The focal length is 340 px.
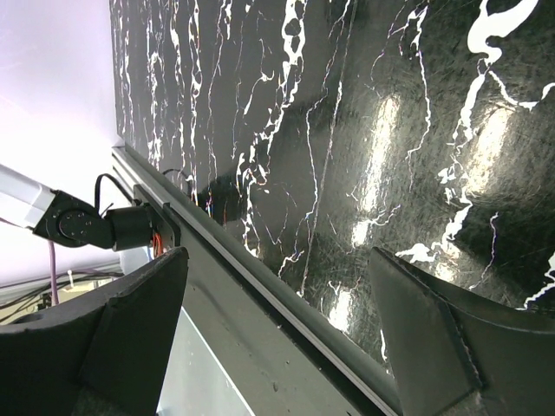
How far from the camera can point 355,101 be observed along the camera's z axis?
18.8 centimetres

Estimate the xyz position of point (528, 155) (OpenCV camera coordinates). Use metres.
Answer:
(0.093, -0.021, 0.126)

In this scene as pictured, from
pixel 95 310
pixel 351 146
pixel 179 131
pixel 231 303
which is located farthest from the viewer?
pixel 179 131

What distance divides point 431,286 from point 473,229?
63 mm

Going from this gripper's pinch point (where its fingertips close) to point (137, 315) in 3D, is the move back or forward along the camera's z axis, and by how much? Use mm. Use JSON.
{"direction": "back", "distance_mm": 50}

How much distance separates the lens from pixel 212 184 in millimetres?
350

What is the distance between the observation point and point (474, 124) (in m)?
0.140

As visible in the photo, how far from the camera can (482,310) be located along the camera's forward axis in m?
0.080

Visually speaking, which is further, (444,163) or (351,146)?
(351,146)

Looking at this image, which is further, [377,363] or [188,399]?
[188,399]

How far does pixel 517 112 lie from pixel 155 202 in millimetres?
477

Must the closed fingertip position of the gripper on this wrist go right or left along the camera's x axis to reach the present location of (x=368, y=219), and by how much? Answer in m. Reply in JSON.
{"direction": "right", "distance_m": 0.051}

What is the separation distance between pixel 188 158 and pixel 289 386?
0.262 meters

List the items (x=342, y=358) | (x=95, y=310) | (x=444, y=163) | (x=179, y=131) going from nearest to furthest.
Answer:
(x=95, y=310), (x=444, y=163), (x=342, y=358), (x=179, y=131)

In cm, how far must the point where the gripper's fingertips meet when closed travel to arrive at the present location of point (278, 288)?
14.7

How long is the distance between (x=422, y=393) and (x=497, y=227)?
78 millimetres

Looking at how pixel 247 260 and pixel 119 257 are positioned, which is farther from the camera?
pixel 119 257

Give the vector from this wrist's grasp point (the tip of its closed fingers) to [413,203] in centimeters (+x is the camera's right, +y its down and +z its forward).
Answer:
(6.7, -2.4, 1.9)

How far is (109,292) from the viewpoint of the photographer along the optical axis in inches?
3.72

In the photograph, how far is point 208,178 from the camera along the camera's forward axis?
1.168ft

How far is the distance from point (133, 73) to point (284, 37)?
15.61 inches

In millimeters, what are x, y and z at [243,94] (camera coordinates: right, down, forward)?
(-31, -97, 280)

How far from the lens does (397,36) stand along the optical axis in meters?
0.162

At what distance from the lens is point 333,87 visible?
20.0 cm

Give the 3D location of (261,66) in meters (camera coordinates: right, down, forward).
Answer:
(-0.015, -0.109, 0.254)

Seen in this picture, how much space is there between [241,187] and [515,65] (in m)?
0.218

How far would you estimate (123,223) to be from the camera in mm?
470
